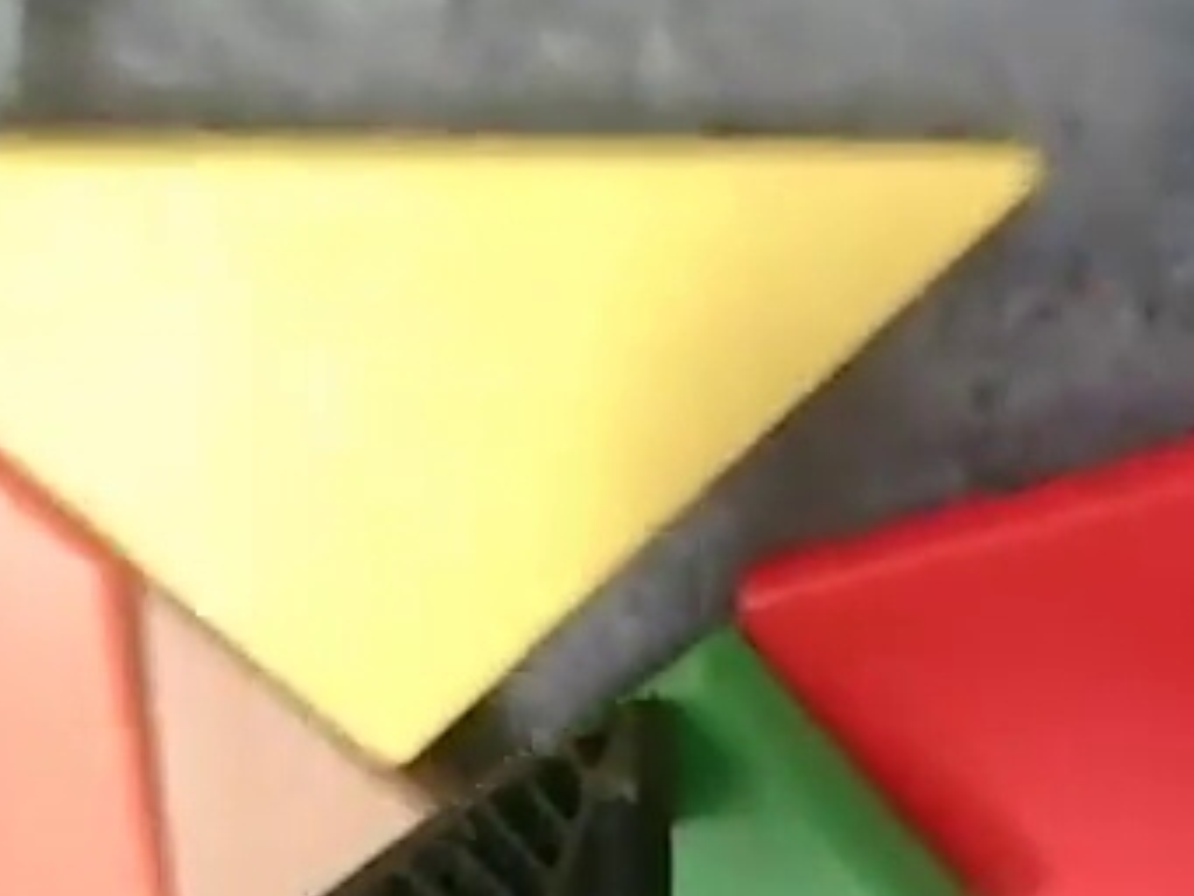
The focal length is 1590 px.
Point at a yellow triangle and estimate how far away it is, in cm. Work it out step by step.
Location: (372, 390)
Endpoints: (353, 138), (353, 736)
Span in pixels = 736 − 138 = 598 px
Actual span ≈ 4.7 cm
Distance = focal length × actual span / span in pixels = 1590 × 4.7 / 598 = 12.5 cm
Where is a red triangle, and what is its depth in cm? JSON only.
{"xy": [1101, 677], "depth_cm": 12.7}
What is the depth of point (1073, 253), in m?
0.121
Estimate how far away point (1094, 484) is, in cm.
12.4
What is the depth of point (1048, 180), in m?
0.119
